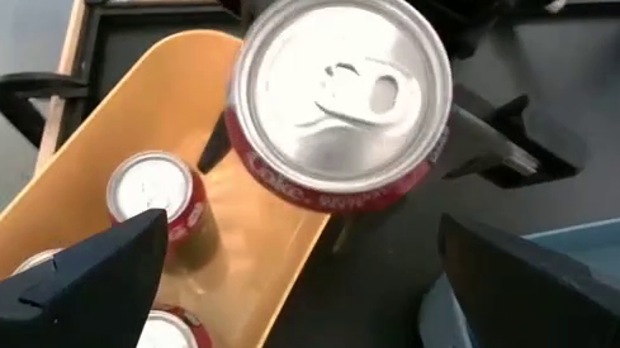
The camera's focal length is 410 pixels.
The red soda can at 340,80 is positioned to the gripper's right.
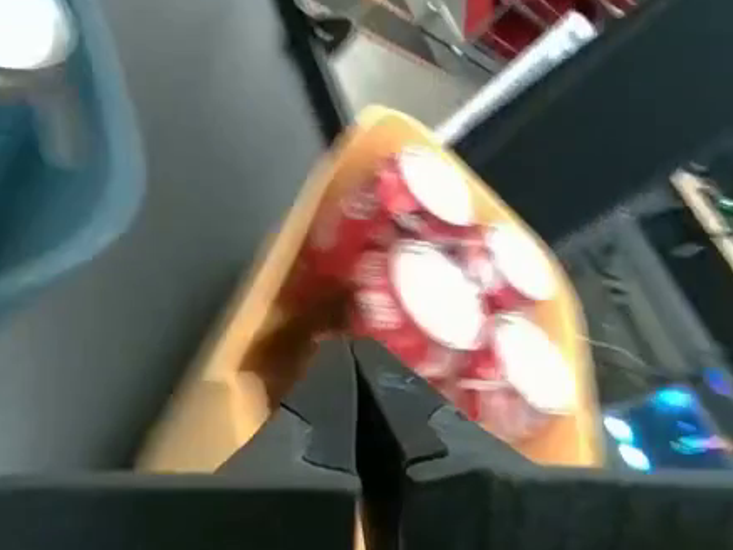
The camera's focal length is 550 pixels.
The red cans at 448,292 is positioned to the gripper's right.
